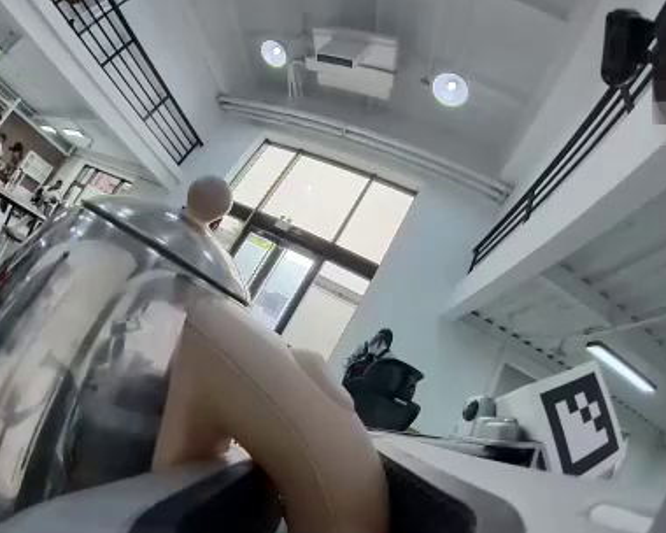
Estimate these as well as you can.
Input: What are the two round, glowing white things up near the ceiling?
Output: Ceiling lights
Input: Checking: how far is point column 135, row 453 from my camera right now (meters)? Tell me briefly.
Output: Around 0.08 metres.
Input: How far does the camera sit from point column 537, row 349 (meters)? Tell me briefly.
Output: 3.48 metres or so.
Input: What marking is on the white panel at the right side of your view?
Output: A black-and-white square fiducial marker
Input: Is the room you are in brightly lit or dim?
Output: It is brightly lit, with daylight through the windows and ceiling lights on.
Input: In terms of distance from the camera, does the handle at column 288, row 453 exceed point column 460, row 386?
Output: No.
